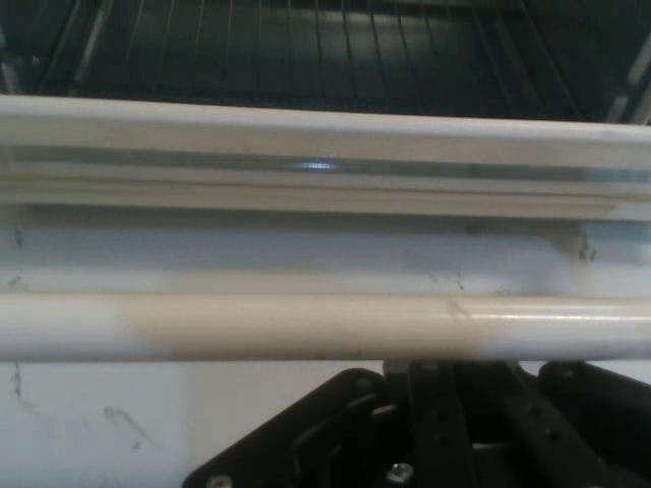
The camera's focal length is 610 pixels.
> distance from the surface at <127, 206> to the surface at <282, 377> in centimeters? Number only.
16.7
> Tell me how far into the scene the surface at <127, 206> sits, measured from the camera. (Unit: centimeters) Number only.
42.1
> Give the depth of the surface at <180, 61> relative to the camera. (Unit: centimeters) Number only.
54.2
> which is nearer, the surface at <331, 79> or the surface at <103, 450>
surface at <103, 450>
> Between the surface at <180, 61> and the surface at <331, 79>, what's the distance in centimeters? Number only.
13.3
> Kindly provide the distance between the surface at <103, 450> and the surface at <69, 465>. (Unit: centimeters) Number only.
1.6
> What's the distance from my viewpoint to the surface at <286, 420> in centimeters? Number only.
11.7
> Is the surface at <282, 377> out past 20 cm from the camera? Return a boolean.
true
